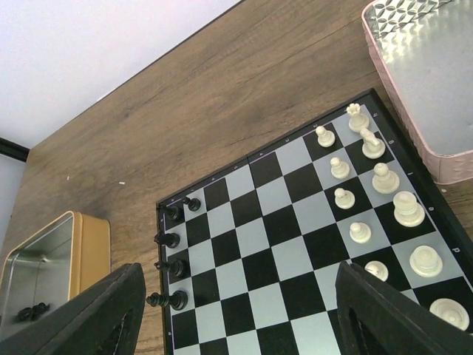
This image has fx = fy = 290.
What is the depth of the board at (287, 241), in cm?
27.7
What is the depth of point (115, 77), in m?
0.60
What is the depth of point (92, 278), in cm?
37.2
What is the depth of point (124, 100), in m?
0.56
